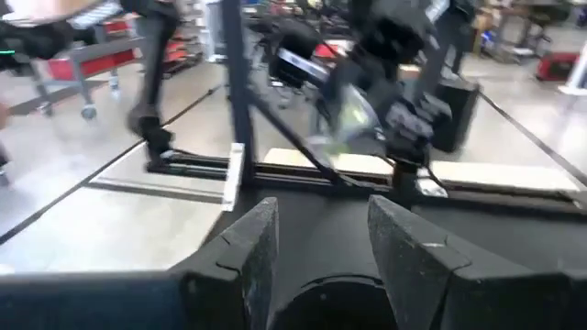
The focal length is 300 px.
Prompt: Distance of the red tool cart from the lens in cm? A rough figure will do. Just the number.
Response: 344

